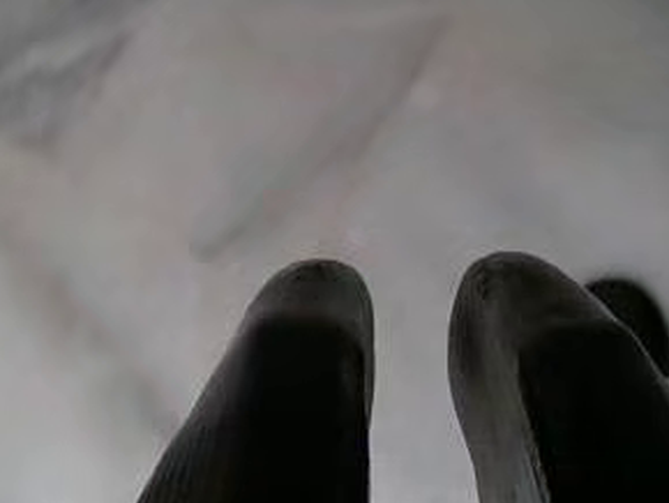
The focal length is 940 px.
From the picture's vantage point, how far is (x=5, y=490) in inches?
29.47

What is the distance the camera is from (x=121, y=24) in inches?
28.06

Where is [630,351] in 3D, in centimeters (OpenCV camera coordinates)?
(2.4, 0.8, 7.7)

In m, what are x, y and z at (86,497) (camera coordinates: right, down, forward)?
(-0.192, 0.190, 0.728)

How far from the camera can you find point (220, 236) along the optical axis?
0.692m

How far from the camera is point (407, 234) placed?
662mm

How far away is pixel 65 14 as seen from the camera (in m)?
0.730

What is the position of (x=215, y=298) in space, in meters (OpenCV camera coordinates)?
(-0.088, 0.034, 0.694)

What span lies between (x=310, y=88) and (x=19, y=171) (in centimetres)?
24.6

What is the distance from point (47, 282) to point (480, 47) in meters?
0.376

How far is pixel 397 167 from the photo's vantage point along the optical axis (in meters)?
0.662

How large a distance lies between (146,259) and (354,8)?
242 millimetres

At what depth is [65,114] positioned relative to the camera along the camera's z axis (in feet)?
2.379

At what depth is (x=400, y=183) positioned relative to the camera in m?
0.662

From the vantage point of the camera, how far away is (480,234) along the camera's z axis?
65.1 cm
